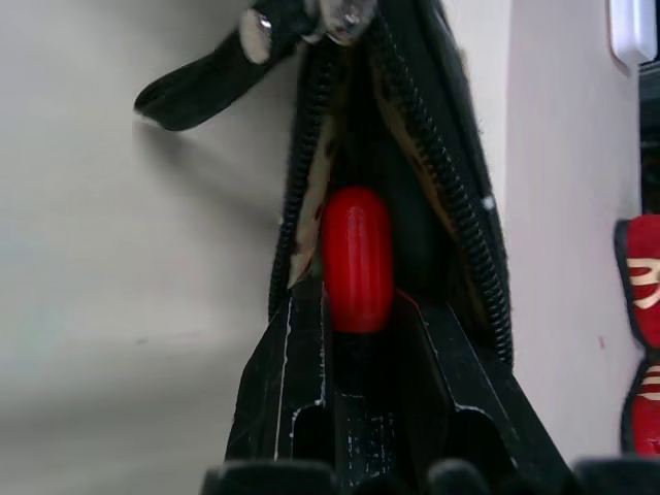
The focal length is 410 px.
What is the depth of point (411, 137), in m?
0.077
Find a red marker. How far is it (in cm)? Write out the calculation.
Location: (356, 258)
Opposite edges: (352, 187), (363, 333)
Apparent span = √((363 − 352)² + (333 − 187)²) = 146 px
True span ≈ 3.2 cm
Depth = focal length × true span ÷ apparent span = 410 × 3.2 ÷ 146 = 9.0 cm
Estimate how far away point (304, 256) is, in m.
0.090
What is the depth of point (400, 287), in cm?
9.1
